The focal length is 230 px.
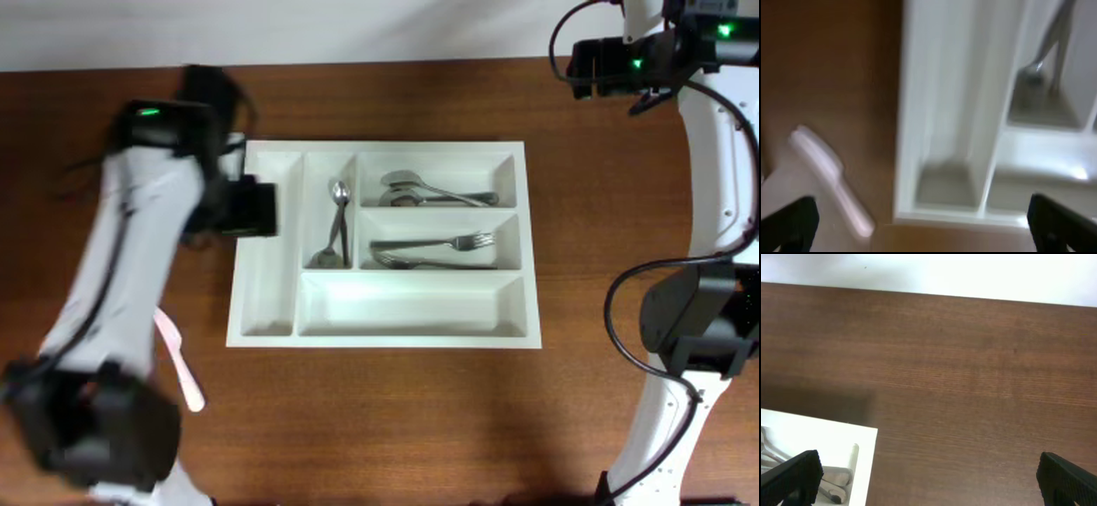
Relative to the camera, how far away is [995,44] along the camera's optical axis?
0.209 m

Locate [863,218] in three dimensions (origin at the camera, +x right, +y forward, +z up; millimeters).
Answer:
(-88, 301, -124)

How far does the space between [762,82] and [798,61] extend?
0.049 meters

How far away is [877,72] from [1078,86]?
0.638ft

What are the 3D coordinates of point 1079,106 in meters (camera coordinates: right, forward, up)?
(0.138, 0.209, 0.018)

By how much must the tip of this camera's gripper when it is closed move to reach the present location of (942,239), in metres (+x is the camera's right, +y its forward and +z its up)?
(0.021, 0.216, -0.121)

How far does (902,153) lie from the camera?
0.217m

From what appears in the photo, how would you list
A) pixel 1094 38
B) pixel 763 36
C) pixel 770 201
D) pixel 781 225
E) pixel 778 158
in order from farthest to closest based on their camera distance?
1. pixel 770 201
2. pixel 778 158
3. pixel 763 36
4. pixel 1094 38
5. pixel 781 225

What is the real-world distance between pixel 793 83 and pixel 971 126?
0.199 metres

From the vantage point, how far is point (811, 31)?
0.222 m

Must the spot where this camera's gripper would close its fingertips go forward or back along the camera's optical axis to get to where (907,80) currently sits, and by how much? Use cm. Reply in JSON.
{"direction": "forward", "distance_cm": 9.8}

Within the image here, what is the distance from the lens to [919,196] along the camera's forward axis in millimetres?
257

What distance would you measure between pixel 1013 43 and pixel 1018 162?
14.5 cm

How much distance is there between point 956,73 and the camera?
23.9 centimetres

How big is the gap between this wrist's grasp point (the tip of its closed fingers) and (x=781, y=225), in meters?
0.051

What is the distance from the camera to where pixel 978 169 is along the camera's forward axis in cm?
25.0

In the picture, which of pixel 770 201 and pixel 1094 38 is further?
pixel 770 201

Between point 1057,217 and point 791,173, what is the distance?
0.968 feet

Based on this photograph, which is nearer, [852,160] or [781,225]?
[781,225]

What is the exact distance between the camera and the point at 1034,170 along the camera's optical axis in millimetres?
273

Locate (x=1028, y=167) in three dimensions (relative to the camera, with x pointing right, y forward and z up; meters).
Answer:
(0.118, 0.272, -0.050)

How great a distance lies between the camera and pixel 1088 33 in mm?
202

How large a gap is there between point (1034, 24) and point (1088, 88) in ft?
0.259

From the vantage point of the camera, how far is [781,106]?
0.817 ft

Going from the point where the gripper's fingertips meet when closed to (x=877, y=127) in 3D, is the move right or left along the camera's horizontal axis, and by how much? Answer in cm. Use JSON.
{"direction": "left", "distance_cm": 5.6}

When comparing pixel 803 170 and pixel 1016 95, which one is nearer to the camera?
pixel 1016 95

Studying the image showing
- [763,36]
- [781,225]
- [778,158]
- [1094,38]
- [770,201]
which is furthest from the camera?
[770,201]
